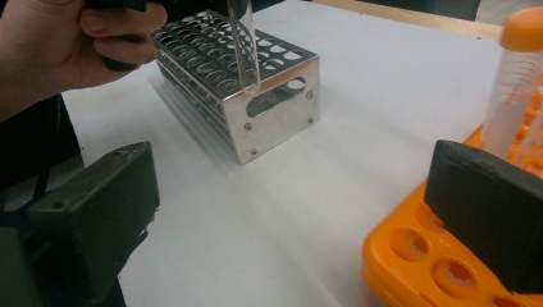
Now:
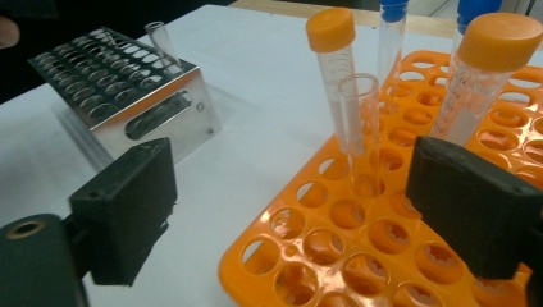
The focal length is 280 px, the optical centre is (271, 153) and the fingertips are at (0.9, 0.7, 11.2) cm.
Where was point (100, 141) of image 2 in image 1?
[225, 113]
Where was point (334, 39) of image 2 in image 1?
[536, 39]
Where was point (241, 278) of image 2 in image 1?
[392, 261]
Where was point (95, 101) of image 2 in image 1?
[220, 76]
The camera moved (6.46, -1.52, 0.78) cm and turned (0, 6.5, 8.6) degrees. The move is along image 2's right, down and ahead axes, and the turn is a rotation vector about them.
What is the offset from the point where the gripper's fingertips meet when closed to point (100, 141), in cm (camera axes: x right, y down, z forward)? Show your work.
Same point in image 1: (225, 113)
Lens distortion: small
With the camera's turn undone = (225, 113) rotated by (0, -6.5, -8.6) degrees = (186, 122)
Parallax in x = 186 - 100 = 86 px
Pixels from centre = 186 - 271 = -85 px
Depth = (focal length * move right - pixels from centre * move ahead) / parallax = (280 * 6.46 - (-85) * 0.78) / 86 = (1808.8 - (-66.3)) / 86 = 1875.1 / 86 = 21.8 cm
Right of the camera = (x - centre x) * depth / focal length = (100 - 271) * 21.8 / 280 = -13.3 cm
Down from the camera = (y - centre y) * depth / focal length = (141 - 153) * 21.8 / 280 = -0.9 cm
From the fingertips = (right, down, depth) - fingertips = (-13.3, -0.9, 21.8) - (0.9, 0.7, 11.2) = (-14.2, -1.6, 10.6) cm
Would the fingertips close on that exact spot? no
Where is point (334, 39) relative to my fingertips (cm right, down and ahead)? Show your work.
Same point in image 1: (536, 39)
Lens distortion: small
With the camera's turn undone = (536, 39) rotated by (0, -6.5, -8.6) degrees = (464, 16)
Parallax in x = 464 - 334 = 130 px
Pixels from centre = 464 - 271 = 193 px
Depth = (focal length * move right - pixels from centre * move ahead) / parallax = (280 * 6.46 - 193 * 0.78) / 130 = (1808.8 - 150.54) / 130 = 1658.26 / 130 = 12.8 cm
Right of the camera = (x - centre x) * depth / focal length = (334 - 271) * 12.8 / 280 = 2.9 cm
Down from the camera = (y - centre y) * depth / focal length = (39 - 153) * 12.8 / 280 = -5.2 cm
From the fingertips = (right, down, depth) - fingertips = (2.9, -5.2, 12.8) - (0.9, 0.7, 11.2) = (2.0, -5.9, 1.6) cm
Would the fingertips close on that exact spot? no
